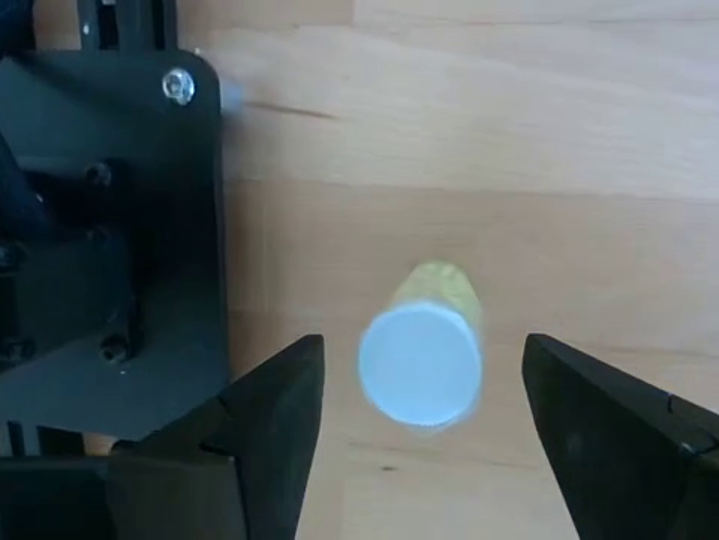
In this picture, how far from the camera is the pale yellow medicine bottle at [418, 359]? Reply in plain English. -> The pale yellow medicine bottle at [418, 359] sits 10.0 cm from the camera.
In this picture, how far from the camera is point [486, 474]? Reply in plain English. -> Point [486, 474] sits 17.3 cm from the camera.
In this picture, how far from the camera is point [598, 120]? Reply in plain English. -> Point [598, 120] sits 14.1 cm from the camera.
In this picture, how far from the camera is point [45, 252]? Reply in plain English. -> Point [45, 252] sits 11.6 cm from the camera.
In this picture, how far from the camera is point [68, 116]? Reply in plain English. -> Point [68, 116] sits 15.3 cm from the camera.
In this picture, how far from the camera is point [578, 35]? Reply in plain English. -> Point [578, 35] sits 13.8 cm from the camera.
